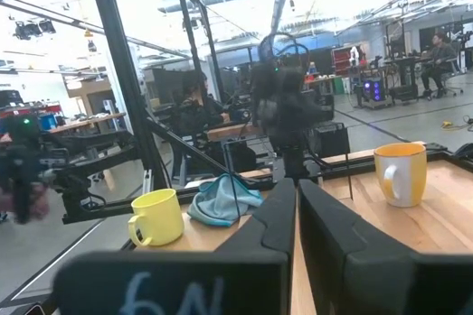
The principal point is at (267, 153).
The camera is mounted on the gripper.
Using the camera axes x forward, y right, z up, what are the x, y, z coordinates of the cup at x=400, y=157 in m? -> (0.510, 0.233, -0.008)
